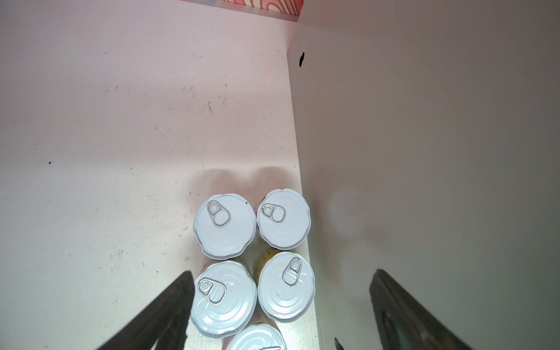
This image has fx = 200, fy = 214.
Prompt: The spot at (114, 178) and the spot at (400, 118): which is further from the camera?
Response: the spot at (114, 178)

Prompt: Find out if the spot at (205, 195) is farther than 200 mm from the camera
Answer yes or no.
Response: yes

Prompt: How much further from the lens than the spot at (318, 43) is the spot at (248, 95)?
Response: 92 mm

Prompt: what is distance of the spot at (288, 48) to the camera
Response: 407 mm

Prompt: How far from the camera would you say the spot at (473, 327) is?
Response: 107 mm

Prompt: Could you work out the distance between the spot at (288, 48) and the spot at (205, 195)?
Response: 321 mm

